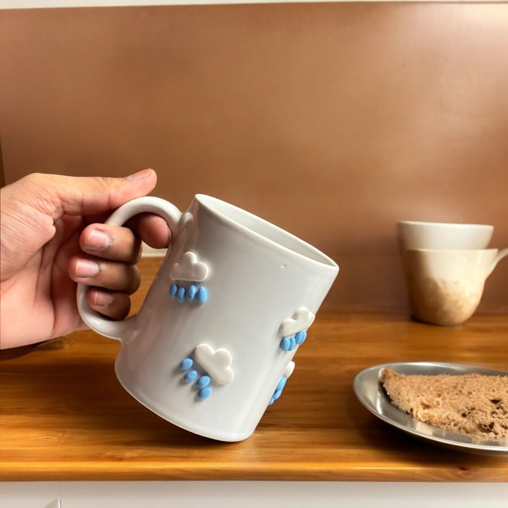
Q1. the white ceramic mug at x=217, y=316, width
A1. 9.9 cm

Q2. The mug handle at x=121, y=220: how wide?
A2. 3.3 cm

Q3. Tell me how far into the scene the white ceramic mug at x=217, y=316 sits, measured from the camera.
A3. 32.9 cm

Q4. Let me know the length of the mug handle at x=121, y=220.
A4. 7.0 cm

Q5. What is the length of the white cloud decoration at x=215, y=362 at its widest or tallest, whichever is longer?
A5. 2.1 cm

